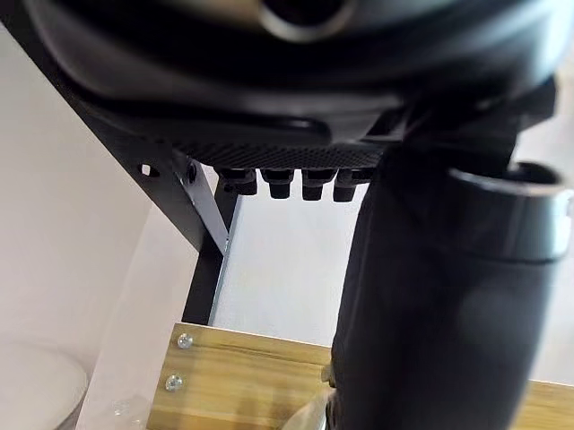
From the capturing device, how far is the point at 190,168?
111 millimetres

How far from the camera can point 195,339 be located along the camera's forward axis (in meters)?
0.202

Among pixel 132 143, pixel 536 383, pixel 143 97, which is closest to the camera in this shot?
pixel 143 97

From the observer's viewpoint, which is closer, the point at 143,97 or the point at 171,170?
the point at 143,97

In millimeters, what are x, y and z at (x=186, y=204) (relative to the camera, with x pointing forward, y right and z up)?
(129, -53, 12)

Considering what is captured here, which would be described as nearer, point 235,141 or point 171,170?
point 235,141

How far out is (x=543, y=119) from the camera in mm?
48

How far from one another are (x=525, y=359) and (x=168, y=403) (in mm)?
214

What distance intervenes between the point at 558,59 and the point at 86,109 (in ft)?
0.292

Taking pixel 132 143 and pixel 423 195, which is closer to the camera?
pixel 423 195

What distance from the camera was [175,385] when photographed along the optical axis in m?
0.190

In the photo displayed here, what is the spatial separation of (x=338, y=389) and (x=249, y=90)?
7.0cm

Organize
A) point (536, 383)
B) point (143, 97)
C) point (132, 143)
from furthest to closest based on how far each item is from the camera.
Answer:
point (536, 383) → point (132, 143) → point (143, 97)

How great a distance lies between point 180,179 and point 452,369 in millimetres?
104

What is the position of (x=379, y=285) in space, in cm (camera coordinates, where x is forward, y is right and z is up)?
(5.7, 1.8, -1.2)

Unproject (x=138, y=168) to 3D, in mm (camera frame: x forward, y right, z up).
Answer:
(95, -57, 21)

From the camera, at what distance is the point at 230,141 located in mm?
62

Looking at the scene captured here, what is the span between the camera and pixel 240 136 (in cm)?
6.0

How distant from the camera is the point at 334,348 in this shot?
0.240ft

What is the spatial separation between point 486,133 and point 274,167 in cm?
5.2

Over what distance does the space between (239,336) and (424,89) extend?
7.92 inches

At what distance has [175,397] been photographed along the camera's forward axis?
0.187 m

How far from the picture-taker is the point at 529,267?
45mm
